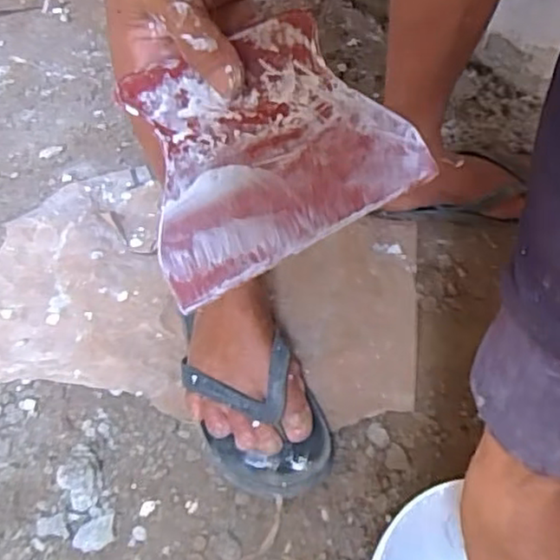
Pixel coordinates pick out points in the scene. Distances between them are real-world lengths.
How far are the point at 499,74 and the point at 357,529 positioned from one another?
736 millimetres

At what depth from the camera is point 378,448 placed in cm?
64.6

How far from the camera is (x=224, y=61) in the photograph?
33.1 centimetres

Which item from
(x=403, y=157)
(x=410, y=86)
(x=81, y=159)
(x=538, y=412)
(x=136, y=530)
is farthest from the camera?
(x=81, y=159)

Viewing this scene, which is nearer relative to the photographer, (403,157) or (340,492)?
(403,157)

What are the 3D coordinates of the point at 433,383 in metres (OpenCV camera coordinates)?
(0.154, 0.095, 0.681)

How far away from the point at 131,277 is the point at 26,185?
0.988ft

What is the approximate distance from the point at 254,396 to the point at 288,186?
322 millimetres

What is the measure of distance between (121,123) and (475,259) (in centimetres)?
62.3

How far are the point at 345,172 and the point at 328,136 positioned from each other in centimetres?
2.3

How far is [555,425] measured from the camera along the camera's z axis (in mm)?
301

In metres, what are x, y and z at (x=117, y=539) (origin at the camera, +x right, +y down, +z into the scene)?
(-0.140, 0.213, 0.595)

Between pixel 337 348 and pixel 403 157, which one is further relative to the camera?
pixel 337 348

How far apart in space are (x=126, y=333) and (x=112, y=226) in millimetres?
171

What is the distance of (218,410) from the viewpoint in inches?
24.92

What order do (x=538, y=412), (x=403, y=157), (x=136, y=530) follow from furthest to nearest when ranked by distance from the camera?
(x=136, y=530) → (x=403, y=157) → (x=538, y=412)

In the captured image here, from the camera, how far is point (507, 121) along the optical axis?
942 millimetres

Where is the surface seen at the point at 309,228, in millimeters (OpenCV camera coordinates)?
(16, -32, 359)

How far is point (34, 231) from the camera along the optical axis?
826mm

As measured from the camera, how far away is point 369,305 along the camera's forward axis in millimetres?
748

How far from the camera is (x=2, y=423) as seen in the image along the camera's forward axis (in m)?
0.670

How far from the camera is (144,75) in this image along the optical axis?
1.122 feet

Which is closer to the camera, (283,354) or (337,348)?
(283,354)
